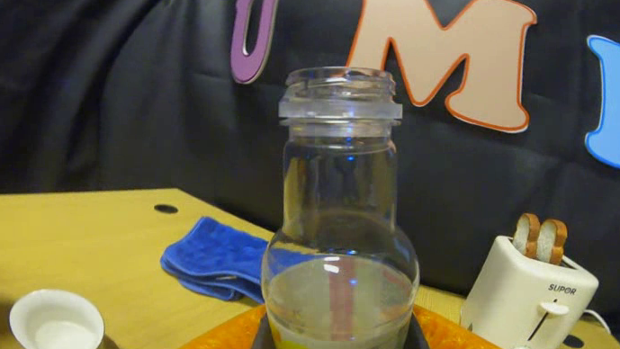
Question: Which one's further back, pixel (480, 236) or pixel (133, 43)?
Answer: pixel (133, 43)

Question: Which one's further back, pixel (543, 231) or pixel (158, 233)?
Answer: pixel (158, 233)

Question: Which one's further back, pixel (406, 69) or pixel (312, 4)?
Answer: pixel (312, 4)

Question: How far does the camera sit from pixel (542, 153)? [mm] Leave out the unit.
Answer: 361

